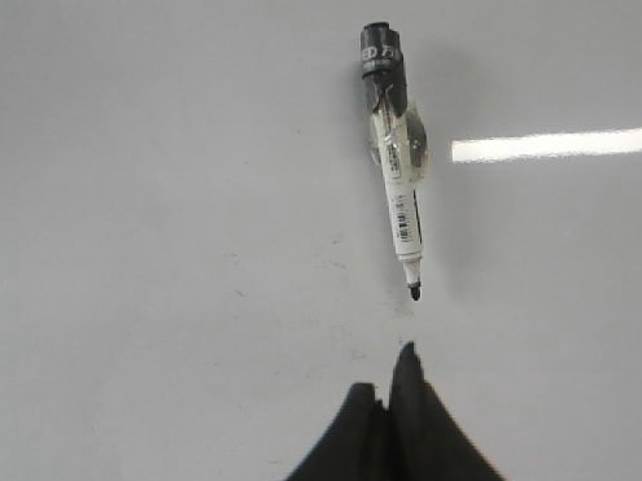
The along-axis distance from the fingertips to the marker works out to 0.221 m.
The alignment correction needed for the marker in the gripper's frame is 0.004 m right and 0.018 m up.
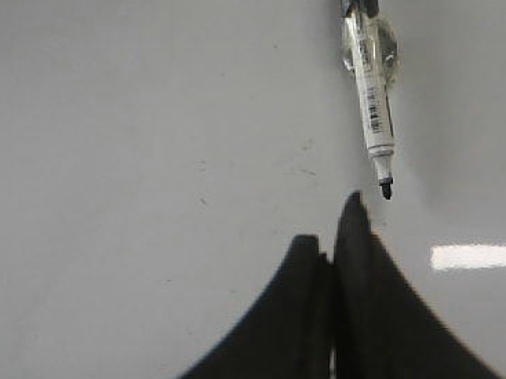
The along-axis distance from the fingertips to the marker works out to 0.236 m.
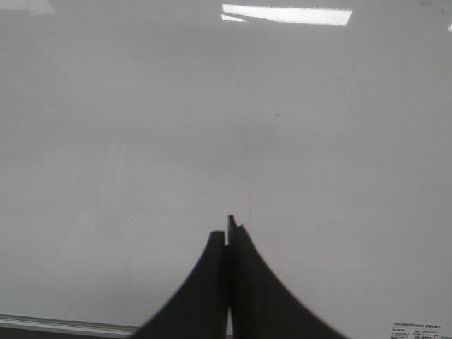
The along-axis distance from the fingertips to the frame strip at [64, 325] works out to 0.196 m.
